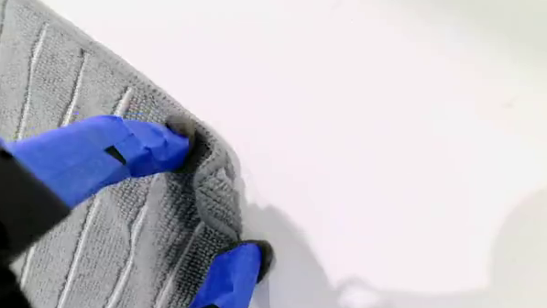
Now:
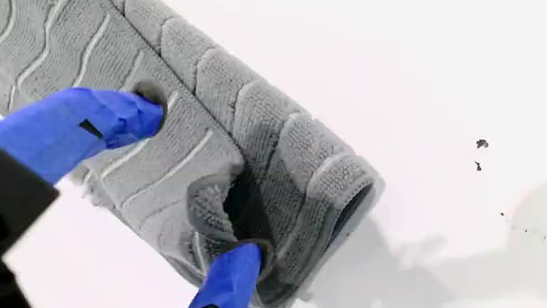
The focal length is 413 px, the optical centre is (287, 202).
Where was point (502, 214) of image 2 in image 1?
out of view
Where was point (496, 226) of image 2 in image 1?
out of view
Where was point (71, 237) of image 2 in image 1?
out of view
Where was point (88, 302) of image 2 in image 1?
out of view
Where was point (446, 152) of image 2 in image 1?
out of view
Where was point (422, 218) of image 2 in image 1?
out of view
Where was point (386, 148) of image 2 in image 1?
out of view
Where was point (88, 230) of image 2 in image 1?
out of view
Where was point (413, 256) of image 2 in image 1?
out of view
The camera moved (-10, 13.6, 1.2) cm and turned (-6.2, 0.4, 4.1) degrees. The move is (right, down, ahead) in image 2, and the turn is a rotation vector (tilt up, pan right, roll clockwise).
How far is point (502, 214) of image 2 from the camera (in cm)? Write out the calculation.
Same point in image 1: out of view, so can't triangulate
Depth by eye ≈ 16.4 cm
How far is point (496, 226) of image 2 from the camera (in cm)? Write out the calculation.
Same point in image 1: out of view, so can't triangulate
Depth by eye ≈ 16.6 cm
